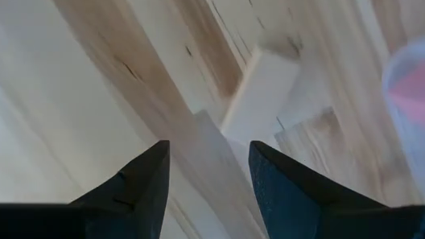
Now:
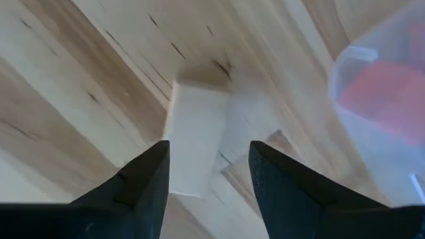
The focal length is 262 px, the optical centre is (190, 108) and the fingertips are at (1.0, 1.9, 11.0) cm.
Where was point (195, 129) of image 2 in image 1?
[264, 91]
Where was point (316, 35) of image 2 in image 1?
[378, 30]
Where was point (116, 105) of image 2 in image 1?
[204, 60]
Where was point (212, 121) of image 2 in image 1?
[279, 86]
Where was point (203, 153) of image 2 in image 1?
[265, 112]
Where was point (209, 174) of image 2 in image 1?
[266, 134]
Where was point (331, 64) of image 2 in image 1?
[387, 58]
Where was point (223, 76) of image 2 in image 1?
[293, 52]
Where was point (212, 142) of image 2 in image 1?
[274, 106]
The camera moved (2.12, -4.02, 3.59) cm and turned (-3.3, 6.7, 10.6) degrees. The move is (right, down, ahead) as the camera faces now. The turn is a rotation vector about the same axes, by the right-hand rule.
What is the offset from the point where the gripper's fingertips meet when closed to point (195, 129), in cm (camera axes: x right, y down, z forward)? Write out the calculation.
Match in image 1: (264, 91)
Lens distortion: small
With the camera's turn undone = (264, 91) rotated by (3.3, -6.7, -10.6) degrees = (227, 66)
Disparity in y = 66 - 129 = -63 px
Pixels from centre = 66 - 108 = -42 px
Depth = (focal length * move down - pixels from centre * move ahead) / disparity = (262 * (-4.02) - (-42) * 3.59) / (-63) = (-1053.24 - (-150.78)) / (-63) = -902.46 / (-63) = 14.3 cm
Right of the camera = (x - centre x) * depth / focal length = (195 - 190) * 14.3 / 262 = 0.3 cm
Down from the camera = (y - centre y) * depth / focal length = (129 - 108) * 14.3 / 262 = 1.1 cm
From the fingertips = (right, down, depth) - fingertips = (0.3, 1.1, 14.3) - (1.0, 1.9, 11.0) = (-0.7, -0.8, 3.3) cm
Between the fingers? no
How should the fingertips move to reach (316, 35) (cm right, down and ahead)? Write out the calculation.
Match in image 1: (378, 30)
Lens distortion: small
With the camera's turn undone = (378, 30) rotated by (3.3, -6.7, -10.6) degrees = (321, -10)
Disparity in y = -10 - 35 = -45 px
Pixels from centre = -10 - 108 = -118 px
Depth = (focal length * move down - pixels from centre * move ahead) / disparity = (262 * (-4.02) - (-118) * 3.59) / (-45) = (-1053.24 - (-423.62)) / (-45) = -629.62 / (-45) = 14.0 cm
Right of the camera = (x - centre x) * depth / focal length = (316 - 190) * 14.0 / 262 = 6.7 cm
Down from the camera = (y - centre y) * depth / focal length = (35 - 108) * 14.0 / 262 = -3.9 cm
From the fingertips = (right, down, depth) - fingertips = (6.7, -3.9, 14.0) - (1.0, 1.9, 11.0) = (5.7, -5.8, 3.0) cm
Between the fingers? no
